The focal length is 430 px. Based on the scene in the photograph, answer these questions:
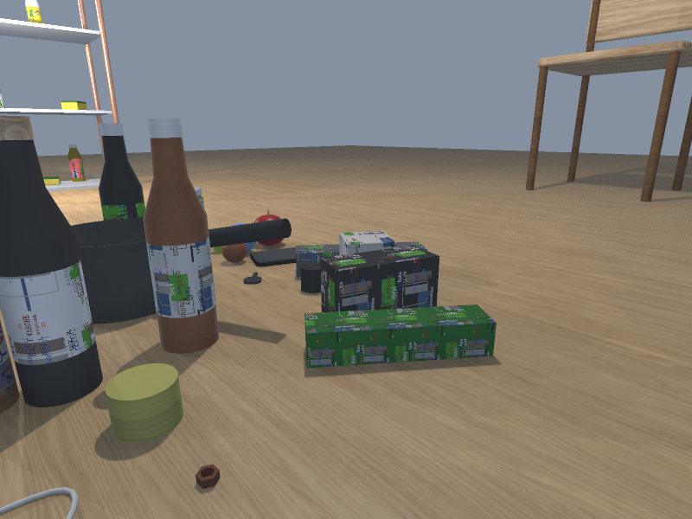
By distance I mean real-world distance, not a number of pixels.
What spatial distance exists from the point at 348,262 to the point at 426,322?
0.386ft

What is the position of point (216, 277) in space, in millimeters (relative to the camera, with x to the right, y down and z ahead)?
(-203, 28, 674)

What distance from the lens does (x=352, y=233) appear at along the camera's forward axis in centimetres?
59.4

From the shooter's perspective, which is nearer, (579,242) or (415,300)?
(415,300)

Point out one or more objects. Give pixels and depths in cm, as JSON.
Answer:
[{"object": "box", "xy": [380, 279], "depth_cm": 48.7}, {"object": "cylinder", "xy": [310, 277], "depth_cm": 59.9}, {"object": "nut", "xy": [207, 472], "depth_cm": 28.4}]

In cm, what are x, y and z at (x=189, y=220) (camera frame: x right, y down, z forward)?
(-15.0, -3.8, 41.2)

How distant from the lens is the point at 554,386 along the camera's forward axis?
383mm

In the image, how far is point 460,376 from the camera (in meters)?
0.399

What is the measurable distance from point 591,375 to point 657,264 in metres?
0.457

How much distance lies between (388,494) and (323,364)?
159mm

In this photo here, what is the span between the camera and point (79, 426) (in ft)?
1.094

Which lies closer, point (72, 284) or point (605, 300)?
point (72, 284)

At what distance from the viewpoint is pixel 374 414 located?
34.6 centimetres

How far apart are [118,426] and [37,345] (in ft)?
0.326

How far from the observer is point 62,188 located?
1.680m

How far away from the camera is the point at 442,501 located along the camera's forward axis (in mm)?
265

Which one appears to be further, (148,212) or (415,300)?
(415,300)

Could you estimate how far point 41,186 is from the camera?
335mm
